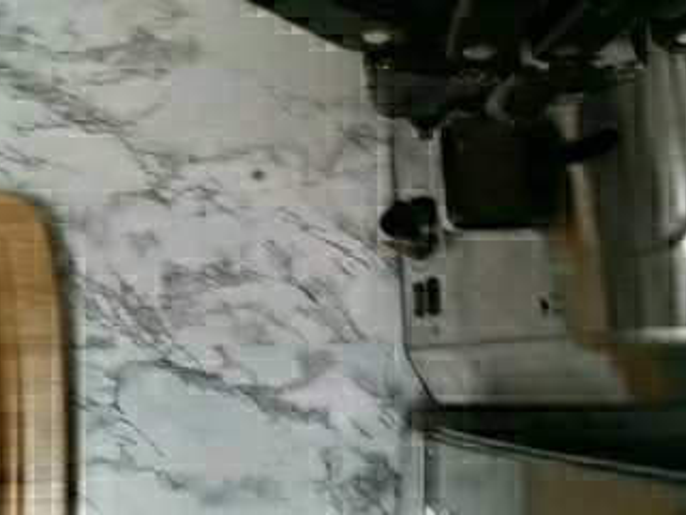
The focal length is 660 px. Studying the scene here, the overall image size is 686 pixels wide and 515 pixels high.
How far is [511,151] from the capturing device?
0.198m

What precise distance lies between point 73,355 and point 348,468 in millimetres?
140

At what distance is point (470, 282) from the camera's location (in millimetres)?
251

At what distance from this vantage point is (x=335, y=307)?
33.3cm

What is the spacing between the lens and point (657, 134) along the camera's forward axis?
180 millimetres

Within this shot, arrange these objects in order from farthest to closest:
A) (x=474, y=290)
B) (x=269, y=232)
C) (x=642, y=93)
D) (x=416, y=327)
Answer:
(x=269, y=232)
(x=416, y=327)
(x=474, y=290)
(x=642, y=93)

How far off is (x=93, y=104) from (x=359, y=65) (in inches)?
5.44

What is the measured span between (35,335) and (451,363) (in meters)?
0.176

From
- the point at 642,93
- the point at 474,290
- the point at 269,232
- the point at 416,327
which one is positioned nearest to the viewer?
the point at 642,93

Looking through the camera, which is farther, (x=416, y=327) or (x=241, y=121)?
(x=241, y=121)

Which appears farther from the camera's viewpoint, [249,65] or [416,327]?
[249,65]

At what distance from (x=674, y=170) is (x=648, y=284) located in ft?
0.102

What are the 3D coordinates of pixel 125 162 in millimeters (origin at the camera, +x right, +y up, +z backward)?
(-105, 46, -318)

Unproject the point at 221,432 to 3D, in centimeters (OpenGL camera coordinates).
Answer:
(-5.7, -8.2, -31.1)

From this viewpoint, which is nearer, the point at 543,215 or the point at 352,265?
the point at 543,215

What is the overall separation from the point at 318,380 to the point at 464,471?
9.8cm

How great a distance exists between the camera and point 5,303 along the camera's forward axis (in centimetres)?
28.0

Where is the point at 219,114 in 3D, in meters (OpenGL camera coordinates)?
(-0.062, 0.072, -0.332)

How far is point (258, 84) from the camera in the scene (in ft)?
1.115

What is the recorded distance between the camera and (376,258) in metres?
0.342

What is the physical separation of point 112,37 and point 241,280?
137 millimetres

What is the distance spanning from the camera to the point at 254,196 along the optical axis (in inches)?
13.00

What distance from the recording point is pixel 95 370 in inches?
11.83
